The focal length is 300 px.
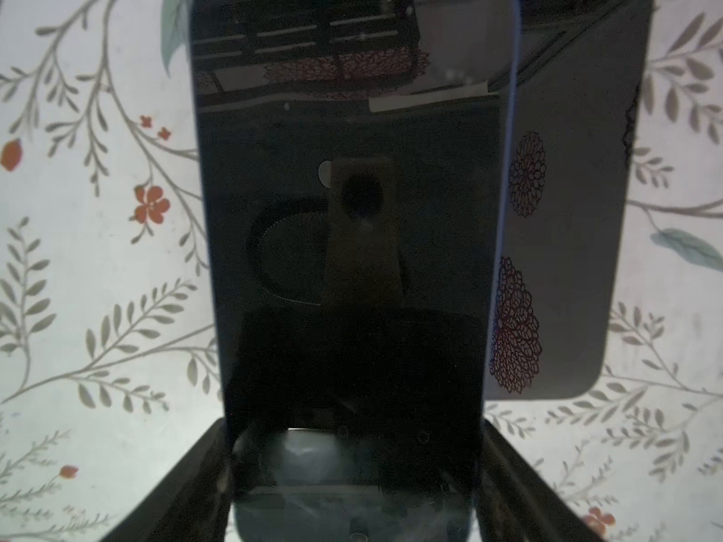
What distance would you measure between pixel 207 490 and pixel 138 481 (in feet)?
0.246

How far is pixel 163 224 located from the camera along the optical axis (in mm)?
106

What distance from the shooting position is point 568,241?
0.107 m

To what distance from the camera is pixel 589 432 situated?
12.8 cm

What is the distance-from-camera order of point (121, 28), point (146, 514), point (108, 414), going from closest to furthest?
point (146, 514) < point (121, 28) < point (108, 414)

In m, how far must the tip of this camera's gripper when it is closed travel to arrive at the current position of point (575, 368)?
0.084

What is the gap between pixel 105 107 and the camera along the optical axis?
9.9 cm

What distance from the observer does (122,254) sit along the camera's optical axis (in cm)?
10.7

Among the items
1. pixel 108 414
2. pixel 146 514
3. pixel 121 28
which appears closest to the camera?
pixel 146 514

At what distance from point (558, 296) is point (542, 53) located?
7.5cm

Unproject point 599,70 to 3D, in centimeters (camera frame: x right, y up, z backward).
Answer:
(7.5, 5.9, -9.7)

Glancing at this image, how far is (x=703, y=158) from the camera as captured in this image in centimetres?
11.2

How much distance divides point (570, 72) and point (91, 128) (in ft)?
0.521

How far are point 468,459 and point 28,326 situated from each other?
0.158m

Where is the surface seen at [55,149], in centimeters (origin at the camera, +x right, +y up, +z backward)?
(-10.5, 3.9, -10.0)

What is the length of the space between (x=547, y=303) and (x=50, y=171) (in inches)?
7.08

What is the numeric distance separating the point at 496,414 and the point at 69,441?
0.171m

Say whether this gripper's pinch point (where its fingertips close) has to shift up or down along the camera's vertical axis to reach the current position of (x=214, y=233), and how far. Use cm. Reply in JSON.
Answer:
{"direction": "up", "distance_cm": 5.8}

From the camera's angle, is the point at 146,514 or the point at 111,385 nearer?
the point at 146,514

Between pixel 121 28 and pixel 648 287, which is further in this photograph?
pixel 648 287

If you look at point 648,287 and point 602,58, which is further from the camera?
point 648,287

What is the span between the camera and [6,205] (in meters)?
0.102

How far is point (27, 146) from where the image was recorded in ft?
0.326

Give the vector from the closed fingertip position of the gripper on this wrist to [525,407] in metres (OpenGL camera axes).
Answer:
(0.068, -0.002, -0.029)

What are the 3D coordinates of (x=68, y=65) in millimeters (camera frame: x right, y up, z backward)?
(-98, 64, -96)

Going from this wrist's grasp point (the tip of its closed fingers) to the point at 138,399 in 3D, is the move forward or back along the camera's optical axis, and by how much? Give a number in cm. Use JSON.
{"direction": "forward", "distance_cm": 2.0}

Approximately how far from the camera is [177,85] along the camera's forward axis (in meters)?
0.099
